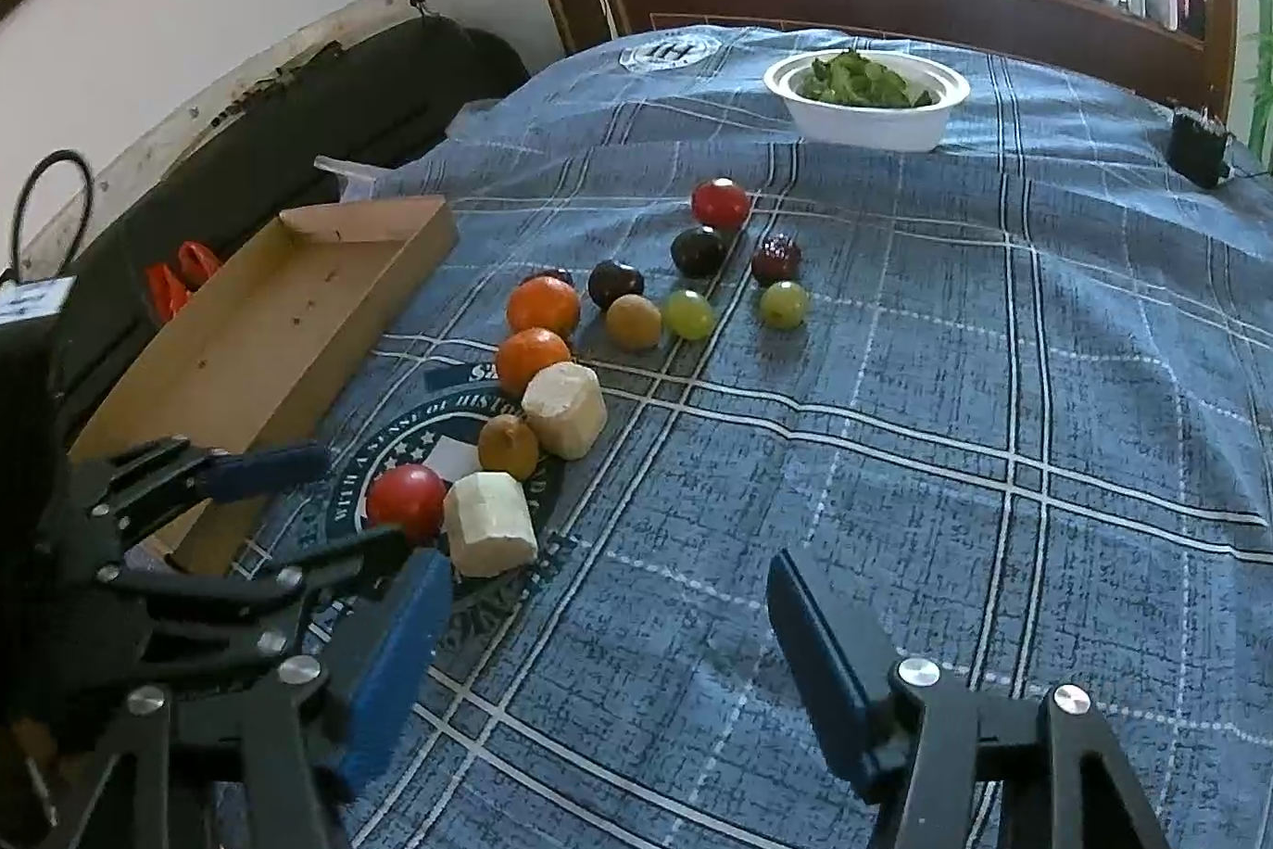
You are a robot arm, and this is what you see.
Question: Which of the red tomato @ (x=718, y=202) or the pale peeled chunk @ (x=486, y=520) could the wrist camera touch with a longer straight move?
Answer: The red tomato

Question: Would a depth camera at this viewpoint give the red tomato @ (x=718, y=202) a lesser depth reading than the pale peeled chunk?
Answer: No

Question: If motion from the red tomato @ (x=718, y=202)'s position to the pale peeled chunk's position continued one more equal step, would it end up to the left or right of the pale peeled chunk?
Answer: Left

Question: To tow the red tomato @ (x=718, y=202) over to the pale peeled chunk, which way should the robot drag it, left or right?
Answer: Left

